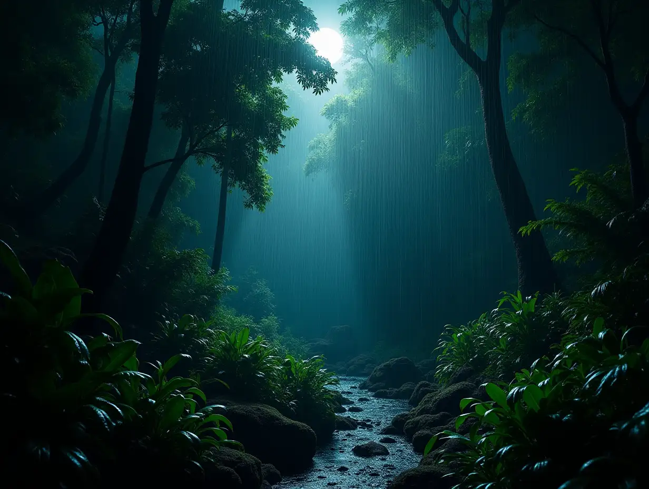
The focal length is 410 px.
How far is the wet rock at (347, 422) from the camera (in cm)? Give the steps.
Opposite edges: (335, 424), (357, 424)
True size ≈ 39.2 cm
Size in pixels = 357 - 335 = 22 px
Depth = focal length × true size / size in pixels = 410 × 39.2 / 22 = 730.5 cm
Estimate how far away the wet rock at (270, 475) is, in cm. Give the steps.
Opposite edges: (271, 464), (271, 485)
True size ≈ 22.8 cm
Size in pixels = 485 - 464 = 21 px
Depth = focal length × true size / size in pixels = 410 × 22.8 / 21 = 445.1 cm
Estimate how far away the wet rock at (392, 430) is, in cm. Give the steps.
Opposite edges: (380, 432), (402, 432)
True size ≈ 37.9 cm
Size in pixels = 402 - 380 = 22 px
Depth = focal length × true size / size in pixels = 410 × 37.9 / 22 = 706.3 cm
